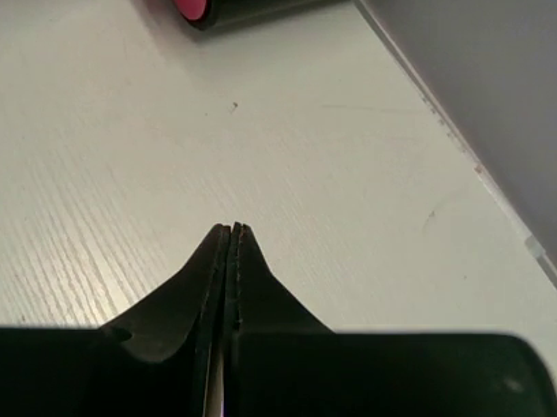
how far away is point (220, 301) from the camera in this shot
a. 0.09 m
b. 0.05 m
a

Which is farther from the spot the photo was taken from, point (48, 239) or point (251, 250)?
a. point (251, 250)
b. point (48, 239)
b

Find the depth of point (519, 25).
a. 0.29 m
b. 0.57 m
c. 0.41 m
c

Is point (462, 258) more remote from the camera than point (36, 131)?
a. Yes
b. No
a

Can you tell how far point (385, 172) is from the camera?
a. 0.42 m
b. 0.19 m
a

